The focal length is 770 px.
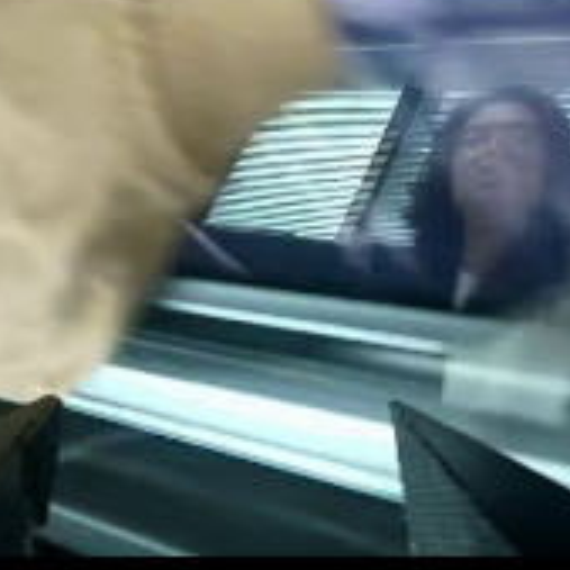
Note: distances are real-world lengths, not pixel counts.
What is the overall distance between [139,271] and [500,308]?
92 millimetres

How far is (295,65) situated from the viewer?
130 mm

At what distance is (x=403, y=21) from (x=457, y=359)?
0.09 meters

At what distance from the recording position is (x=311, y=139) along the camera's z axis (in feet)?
0.47

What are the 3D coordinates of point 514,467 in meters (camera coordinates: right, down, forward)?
(0.045, 0.036, 0.157)

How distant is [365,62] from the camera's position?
0.409 ft

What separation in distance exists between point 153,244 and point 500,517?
0.10 metres

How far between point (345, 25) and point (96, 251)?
0.11m

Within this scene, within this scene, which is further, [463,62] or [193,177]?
[193,177]

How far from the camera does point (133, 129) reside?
15.9 centimetres

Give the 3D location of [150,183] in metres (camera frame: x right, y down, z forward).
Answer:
(-0.030, -0.023, 0.171)

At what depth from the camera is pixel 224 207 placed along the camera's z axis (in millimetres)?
168

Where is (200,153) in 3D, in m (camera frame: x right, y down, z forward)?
(-0.017, -0.027, 0.156)

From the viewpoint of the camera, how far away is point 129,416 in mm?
280

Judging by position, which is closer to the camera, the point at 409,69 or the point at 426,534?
the point at 409,69

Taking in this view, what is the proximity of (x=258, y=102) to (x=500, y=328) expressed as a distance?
7.0 centimetres

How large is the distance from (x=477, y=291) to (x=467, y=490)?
0.04 metres

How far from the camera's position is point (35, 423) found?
0.17m

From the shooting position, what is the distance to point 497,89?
120mm

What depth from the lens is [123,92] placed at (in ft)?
0.49

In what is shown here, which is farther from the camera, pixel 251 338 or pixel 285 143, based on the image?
pixel 251 338
